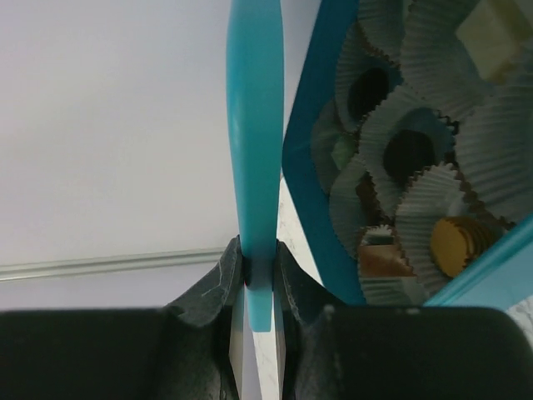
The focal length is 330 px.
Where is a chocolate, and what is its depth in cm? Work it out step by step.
Position in the image: (410, 153)
Edges: (385, 171), (429, 139)
Apparent span = √((429 − 385)² + (171 − 139)²) = 54 px
Actual span ≈ 3.4 cm
Distance = focal length × actual span ÷ apparent span = 330 × 3.4 ÷ 54 = 20.8 cm
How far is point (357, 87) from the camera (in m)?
0.239
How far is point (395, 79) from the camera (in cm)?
20.7
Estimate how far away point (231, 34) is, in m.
0.072
